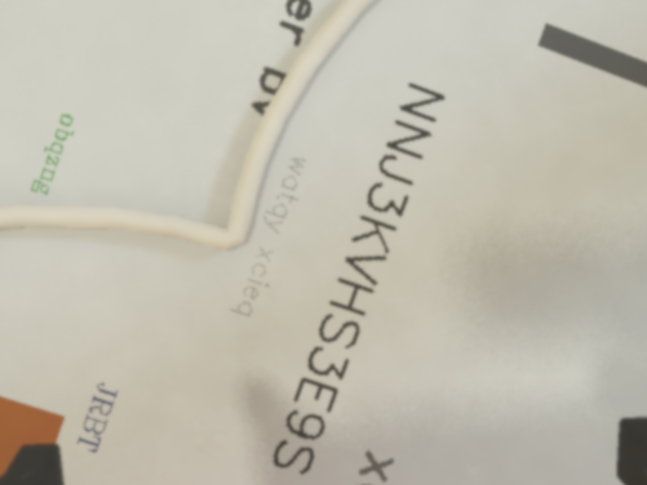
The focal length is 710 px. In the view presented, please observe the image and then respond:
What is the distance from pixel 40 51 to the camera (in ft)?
0.649

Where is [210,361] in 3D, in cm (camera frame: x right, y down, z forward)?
(-3.5, 3.6, 21.7)

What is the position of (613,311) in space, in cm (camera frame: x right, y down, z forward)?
(9.1, 2.1, 23.3)

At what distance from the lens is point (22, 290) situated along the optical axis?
0.206 metres

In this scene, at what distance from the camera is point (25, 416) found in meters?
0.210

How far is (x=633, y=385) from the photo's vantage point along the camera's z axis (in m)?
0.237

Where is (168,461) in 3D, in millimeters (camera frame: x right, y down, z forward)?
(-48, 67, 219)

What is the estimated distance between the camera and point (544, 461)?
0.236 metres

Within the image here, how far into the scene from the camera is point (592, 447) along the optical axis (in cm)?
23.8

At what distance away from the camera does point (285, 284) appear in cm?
21.7

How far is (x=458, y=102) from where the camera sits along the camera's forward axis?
21.8 cm

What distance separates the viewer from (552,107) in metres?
0.222
